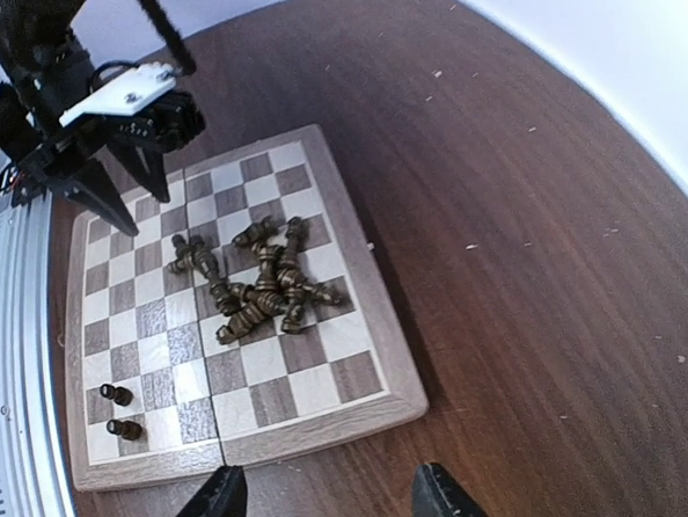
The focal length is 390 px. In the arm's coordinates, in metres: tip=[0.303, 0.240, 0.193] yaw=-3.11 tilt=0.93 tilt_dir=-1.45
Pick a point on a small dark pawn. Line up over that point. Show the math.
Small dark pawn: pixel (112, 393)
Spot straight below the gripper: (361, 480)
Offset right in the image: about -0.177 m
Offset up in the image: about 0.054 m
Image right, in the arm's axes = (cos(yaw), sin(yaw)) = (cos(-3.11), sin(-3.11)) = (-1.000, -0.032)
Image up, in the arm's axes = (-sin(yaw), cos(yaw)) = (0.032, -1.000)
Move = offset right * image right + offset up * image up = -0.177 * (-1.000, -0.032) + 0.054 * (0.032, -1.000) = (0.179, -0.048) m
Goal = tip + move = (0.303, 0.240) + (0.179, -0.048) = (0.482, 0.192) m
Length of the move = sqrt(0.179^2 + (-0.048)^2) = 0.185 m
Lined up before the move (within 0.02 m)? 0.185 >= 0.02, so no
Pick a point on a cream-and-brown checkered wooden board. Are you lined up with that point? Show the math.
Cream-and-brown checkered wooden board: pixel (269, 397)
Spot straight below the gripper: (361, 480)
Offset right in the image: about -0.060 m
Offset up in the image: about 0.058 m
Image right, in the arm's axes = (cos(yaw), sin(yaw)) = (cos(-3.11), sin(-3.11)) = (-1.000, -0.032)
Image up, in the arm's axes = (-sin(yaw), cos(yaw)) = (0.032, -1.000)
Move = offset right * image right + offset up * image up = -0.060 * (-1.000, -0.032) + 0.058 * (0.032, -1.000) = (0.062, -0.056) m
Goal = tip + move = (0.303, 0.240) + (0.062, -0.056) = (0.365, 0.184) m
Length of the move = sqrt(0.062^2 + (-0.056)^2) = 0.084 m
Lined up (within 0.02 m)? 0.084 >= 0.02, so no
